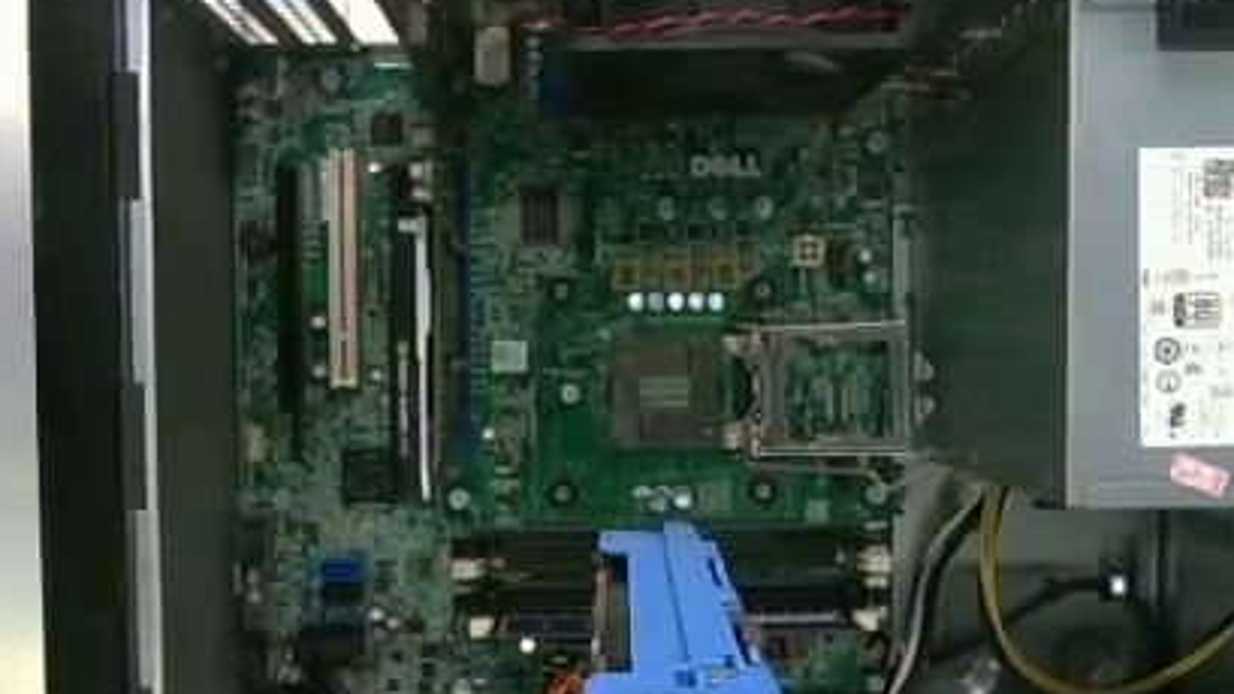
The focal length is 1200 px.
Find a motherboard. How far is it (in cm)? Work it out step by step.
Location: (532, 333)
Edges: (239, 377), (912, 377)
Size in the image = 912 - 239 = 673 px
Actual size ≈ 24.6 cm
Depth = focal length × actual size / size in the image = 1200 × 24.6 / 673 = 43.9 cm
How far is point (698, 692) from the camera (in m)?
0.150
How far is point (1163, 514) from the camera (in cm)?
46.4
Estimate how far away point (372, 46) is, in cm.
43.9
